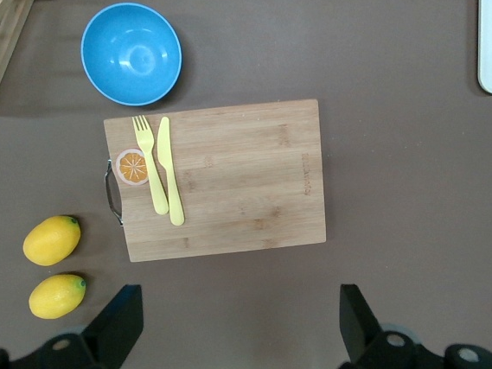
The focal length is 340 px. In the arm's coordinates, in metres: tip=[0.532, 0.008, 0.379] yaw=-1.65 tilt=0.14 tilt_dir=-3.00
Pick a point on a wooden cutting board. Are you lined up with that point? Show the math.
Wooden cutting board: at (243, 179)
Going straight down, the gripper lands at: (248, 151)
Gap right in the picture ≈ -0.010 m
Gap up in the picture ≈ -0.044 m
Picture right, in the arm's axes = (cos(yaw), sin(yaw)) = (cos(-1.65), sin(-1.65)) = (-0.079, -0.997)
Picture up, in the arm's axes = (-sin(yaw), cos(yaw)) = (0.997, -0.079)
Move = gap right · picture right + gap up · picture up = -0.010 · (-0.079, -0.997) + (-0.044) · (0.997, -0.079) = (-0.043, 0.013) m
Target = tip + move = (0.532, 0.008) + (-0.043, 0.013) = (0.489, 0.021) m
Length of the move = √((-0.043)² + 0.013²) = 0.045 m
Lined up (within 0.02 m)? 0.045 ≥ 0.02, so no
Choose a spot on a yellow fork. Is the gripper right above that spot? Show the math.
Yellow fork: at (150, 166)
Going straight down, the gripper lands at: (248, 151)
Gap right in the picture ≈ -0.153 m
Gap up in the picture ≈ -0.017 m
Picture right, in the arm's axes = (cos(yaw), sin(yaw)) = (cos(-1.65), sin(-1.65)) = (-0.079, -0.997)
Picture up, in the arm's axes = (-sin(yaw), cos(yaw)) = (0.997, -0.079)
Move = gap right · picture right + gap up · picture up = -0.153 · (-0.079, -0.997) + (-0.017) · (0.997, -0.079) = (-0.005, 0.154) m
Target = tip + move = (0.532, 0.008) + (-0.005, 0.154) = (0.527, 0.162) m
Length of the move = √((-0.005)² + 0.154²) = 0.154 m
Lined up (within 0.02 m)? 0.154 ≥ 0.02, so no
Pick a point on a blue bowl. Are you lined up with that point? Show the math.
Blue bowl: at (130, 53)
Going straight down, the gripper lands at: (248, 151)
Gap right in the picture ≈ -0.168 m
Gap up in the picture ≈ 0.151 m
Picture right, in the arm's axes = (cos(yaw), sin(yaw)) = (cos(-1.65), sin(-1.65)) = (-0.079, -0.997)
Picture up, in the arm's axes = (-sin(yaw), cos(yaw)) = (0.997, -0.079)
Move = gap right · picture right + gap up · picture up = -0.168 · (-0.079, -0.997) + 0.151 · (0.997, -0.079) = (0.164, 0.156) m
Target = tip + move = (0.532, 0.008) + (0.164, 0.156) = (0.696, 0.164) m
Length of the move = √(0.164² + 0.156²) = 0.226 m
Lined up (within 0.02 m)? 0.226 ≥ 0.02, so no
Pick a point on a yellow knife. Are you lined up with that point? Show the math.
Yellow knife: at (169, 171)
Going straight down, the gripper lands at: (248, 151)
Gap right in the picture ≈ -0.124 m
Gap up in the picture ≈ -0.027 m
Picture right, in the arm's axes = (cos(yaw), sin(yaw)) = (cos(-1.65), sin(-1.65)) = (-0.079, -0.997)
Picture up, in the arm's axes = (-sin(yaw), cos(yaw)) = (0.997, -0.079)
Move = gap right · picture right + gap up · picture up = -0.124 · (-0.079, -0.997) + (-0.027) · (0.997, -0.079) = (-0.017, 0.126) m
Target = tip + move = (0.532, 0.008) + (-0.017, 0.126) = (0.515, 0.134) m
Length of the move = √((-0.017)² + 0.126²) = 0.127 m
Lined up (within 0.02 m)? 0.127 ≥ 0.02, so no
